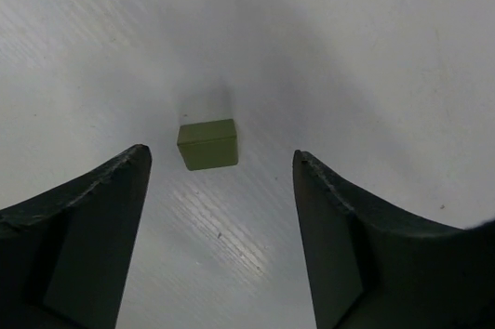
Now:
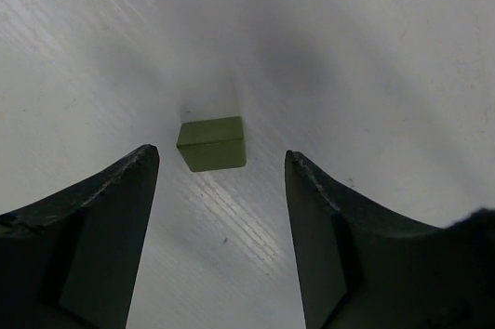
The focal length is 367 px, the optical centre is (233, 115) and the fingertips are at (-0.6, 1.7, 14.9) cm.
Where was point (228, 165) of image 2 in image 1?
[222, 164]
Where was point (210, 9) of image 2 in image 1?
[206, 24]
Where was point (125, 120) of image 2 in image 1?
[129, 123]
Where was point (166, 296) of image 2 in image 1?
[163, 290]
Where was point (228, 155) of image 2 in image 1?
[222, 154]
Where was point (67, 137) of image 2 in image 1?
[75, 139]
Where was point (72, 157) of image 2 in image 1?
[78, 158]
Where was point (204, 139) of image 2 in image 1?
[201, 138]
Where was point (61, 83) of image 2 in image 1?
[71, 89]
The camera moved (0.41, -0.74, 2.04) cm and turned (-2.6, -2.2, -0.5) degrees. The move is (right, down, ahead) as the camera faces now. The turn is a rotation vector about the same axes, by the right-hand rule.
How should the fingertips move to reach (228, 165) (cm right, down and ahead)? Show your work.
Same point in image 1: (222, 164)
Lens distortion: small
With the camera's turn undone = (222, 164) rotated by (2.6, 2.2, 0.5) degrees = (236, 147)
Parallax in y = 147 - 165 = -18 px
Pixels from centre = 147 - 115 = 32 px
Depth = (focal length * move down - pixels from centre * move ahead) / parallax = (367 * (-0.74) - 32 * 2.04) / (-18) = (-271.58 - 65.28) / (-18) = -336.86 / (-18) = 18.7 cm
Right of the camera = (x - centre x) * depth / focal length = (228 - 233) * 18.7 / 367 = -0.3 cm
Down from the camera = (y - centre y) * depth / focal length = (165 - 115) * 18.7 / 367 = 2.5 cm
Offset = (right, down, depth) - fingertips = (-0.3, 2.5, 18.7) - (-0.6, 1.7, 14.9) = (0.3, 0.8, 3.8) cm
Is that point where the fingertips would close? no
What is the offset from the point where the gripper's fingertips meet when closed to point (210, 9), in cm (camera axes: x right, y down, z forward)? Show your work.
Same point in image 1: (206, 24)
Lens distortion: small
With the camera's turn undone = (206, 24) rotated by (2.6, 2.2, 0.5) degrees = (221, 6)
Parallax in x = 221 - 210 = 11 px
Pixels from centre = 221 - 233 = -12 px
Depth = (focal length * move right - pixels from centre * move ahead) / parallax = (367 * 0.41 - (-12) * 2.04) / 11 = (150.47 - (-24.48)) / 11 = 174.95 / 11 = 15.9 cm
Right of the camera = (x - centre x) * depth / focal length = (210 - 233) * 15.9 / 367 = -1.0 cm
Down from the camera = (y - centre y) * depth / focal length = (9 - 115) * 15.9 / 367 = -4.6 cm
Offset = (right, down, depth) - fingertips = (-1.0, -4.6, 15.9) - (-0.6, 1.7, 14.9) = (-0.4, -6.3, 1.0) cm
Is that point where the fingertips would close? no
